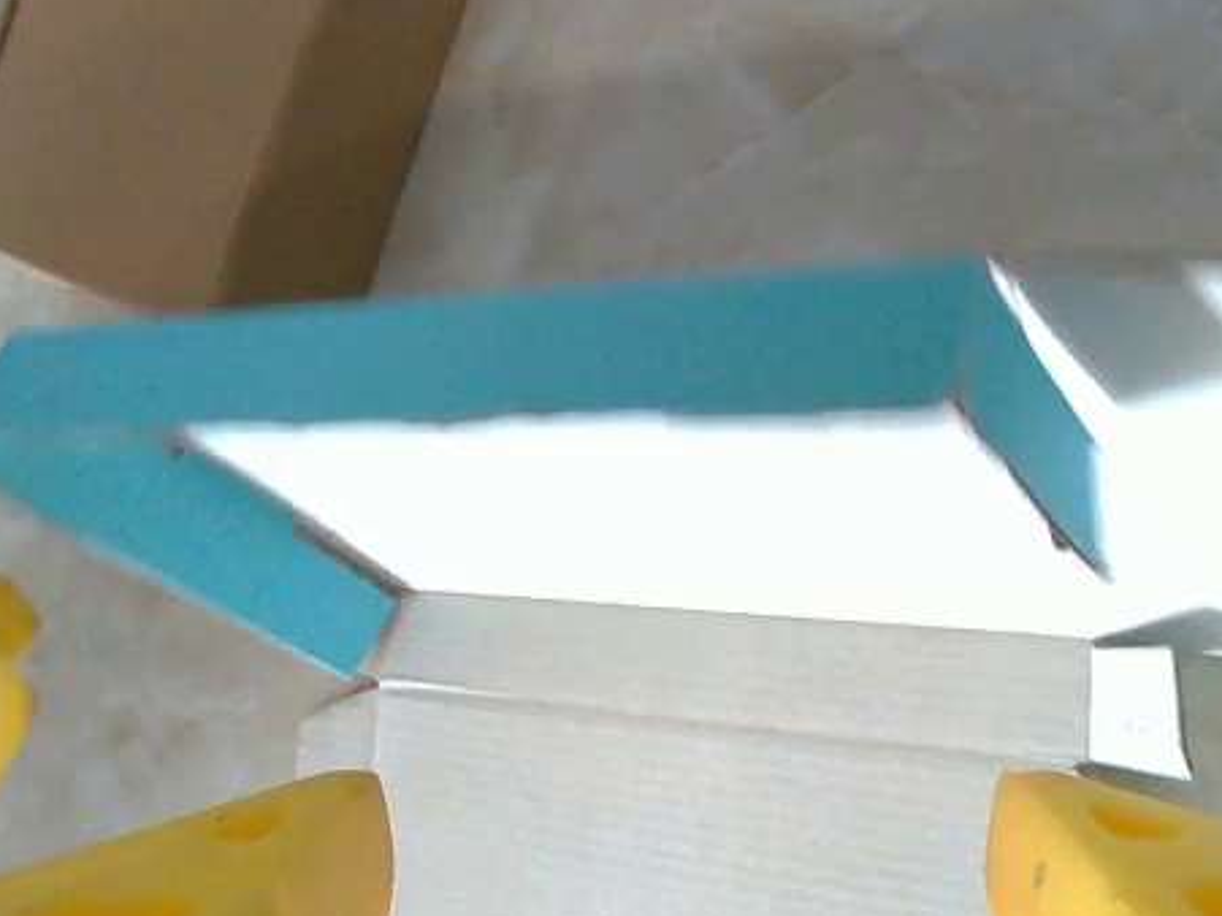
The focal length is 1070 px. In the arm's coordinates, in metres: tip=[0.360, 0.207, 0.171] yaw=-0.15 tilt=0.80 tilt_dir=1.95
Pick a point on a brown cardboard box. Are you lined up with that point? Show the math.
Brown cardboard box: at (234, 17)
Spot straight below the gripper: (1020, 721)
Offset right in the picture ≈ -0.196 m
Offset up in the picture ≈ 0.196 m
Picture right, in the arm's axes = (cos(yaw), sin(yaw)) = (cos(-0.15), sin(-0.15)) = (0.989, -0.149)
Picture up, in the arm's axes = (-sin(yaw), cos(yaw)) = (0.149, 0.989)
Move = offset right * picture right + offset up * picture up = -0.196 * (0.989, -0.149) + 0.196 * (0.149, 0.989) = (-0.165, 0.223) m
Goal = tip + move = (0.360, 0.207) + (-0.165, 0.223) = (0.195, 0.430) m
Distance to move = sqrt((-0.165)^2 + 0.223^2) = 0.277 m
Lined up (within 0.02 m)? 0.277 >= 0.02, so no
